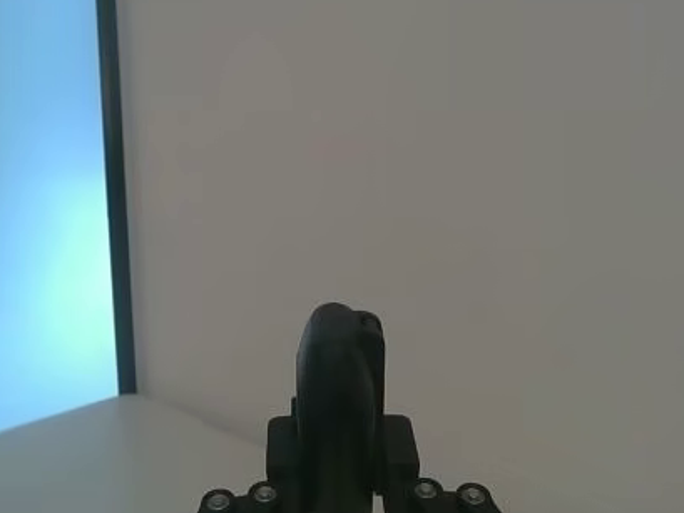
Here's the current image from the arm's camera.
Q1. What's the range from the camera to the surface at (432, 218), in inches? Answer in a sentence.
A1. The surface at (432, 218) sits 20.7 in from the camera.

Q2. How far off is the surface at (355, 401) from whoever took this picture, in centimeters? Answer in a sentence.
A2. From where the picture was taken, the surface at (355, 401) is about 15.1 cm away.

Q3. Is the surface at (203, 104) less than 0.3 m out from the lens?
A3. No

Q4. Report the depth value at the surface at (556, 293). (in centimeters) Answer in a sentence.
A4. The estimated depth of the surface at (556, 293) from the camera is 47.2 cm.

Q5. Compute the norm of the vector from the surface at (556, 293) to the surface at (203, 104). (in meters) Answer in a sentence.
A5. Measured in 3D, the distance from the surface at (556, 293) to the surface at (203, 104) is 0.396 m.

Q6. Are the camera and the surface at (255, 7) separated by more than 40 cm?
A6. Yes

